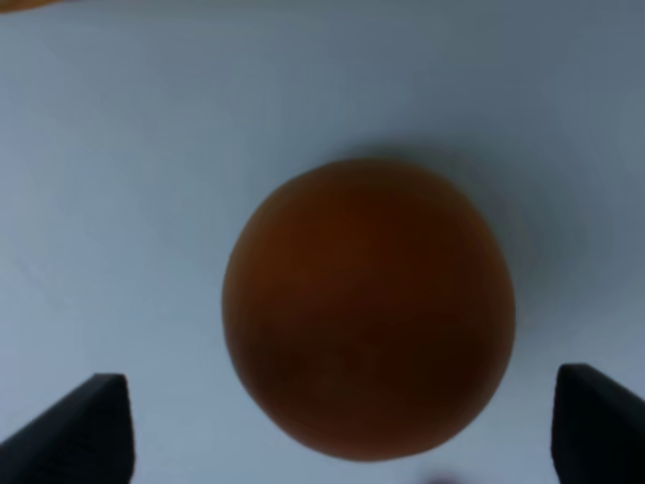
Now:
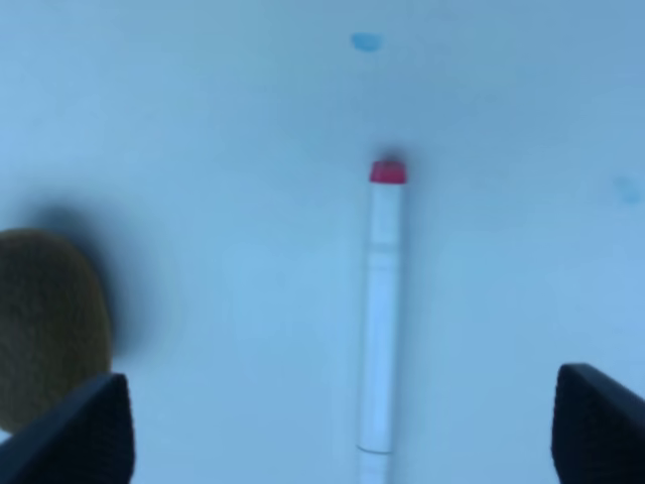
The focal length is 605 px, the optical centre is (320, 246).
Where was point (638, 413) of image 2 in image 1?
on the gripper
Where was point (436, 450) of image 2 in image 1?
out of view
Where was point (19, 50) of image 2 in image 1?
[28, 299]
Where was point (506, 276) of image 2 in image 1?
out of view
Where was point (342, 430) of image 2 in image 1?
out of view
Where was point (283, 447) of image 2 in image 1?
out of view
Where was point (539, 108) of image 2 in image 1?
out of view
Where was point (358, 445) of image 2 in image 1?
out of view
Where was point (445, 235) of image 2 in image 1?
out of view
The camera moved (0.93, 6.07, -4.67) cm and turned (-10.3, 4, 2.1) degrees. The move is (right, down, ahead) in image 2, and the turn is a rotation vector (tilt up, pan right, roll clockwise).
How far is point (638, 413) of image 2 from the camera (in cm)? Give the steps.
Same point in image 1: it moves with the camera, so can't triangulate
Depth: about 9.3 cm
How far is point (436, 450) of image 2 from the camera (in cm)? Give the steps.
Same point in image 1: out of view, so can't triangulate
Depth: about 27.8 cm
